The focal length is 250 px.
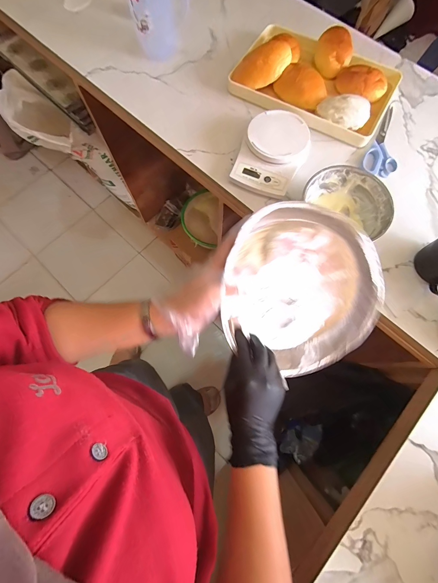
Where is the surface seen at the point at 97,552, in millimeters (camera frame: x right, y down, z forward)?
(-74, 159, 154)

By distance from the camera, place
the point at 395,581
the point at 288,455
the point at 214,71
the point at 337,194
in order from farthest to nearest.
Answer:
the point at 288,455 > the point at 214,71 > the point at 337,194 > the point at 395,581

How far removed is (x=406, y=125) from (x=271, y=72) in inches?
12.66

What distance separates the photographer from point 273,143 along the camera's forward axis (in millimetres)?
505

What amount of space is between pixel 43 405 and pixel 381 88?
0.805m

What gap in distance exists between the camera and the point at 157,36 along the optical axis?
24.70 inches

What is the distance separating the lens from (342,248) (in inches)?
13.28

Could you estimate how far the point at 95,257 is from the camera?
4.528ft

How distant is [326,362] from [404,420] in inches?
8.06

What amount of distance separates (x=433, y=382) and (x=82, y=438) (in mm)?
542

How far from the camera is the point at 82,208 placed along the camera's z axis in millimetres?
1446

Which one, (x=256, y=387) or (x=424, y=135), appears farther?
(x=424, y=135)

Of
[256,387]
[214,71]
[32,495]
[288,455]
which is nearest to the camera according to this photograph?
[32,495]

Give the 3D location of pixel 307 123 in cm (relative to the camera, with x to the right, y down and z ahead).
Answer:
(18.9, -35.9, 54.5)

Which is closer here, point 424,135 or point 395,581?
point 395,581

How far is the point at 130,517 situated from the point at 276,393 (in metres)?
0.188

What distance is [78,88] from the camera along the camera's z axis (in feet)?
2.221

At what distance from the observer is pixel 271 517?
28.1 cm

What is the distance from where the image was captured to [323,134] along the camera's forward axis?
551 millimetres

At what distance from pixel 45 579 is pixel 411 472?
48.2cm

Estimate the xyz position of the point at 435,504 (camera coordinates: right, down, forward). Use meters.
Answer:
(0.321, 0.316, 0.375)

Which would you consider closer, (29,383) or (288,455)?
(29,383)

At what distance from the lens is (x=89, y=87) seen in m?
0.632
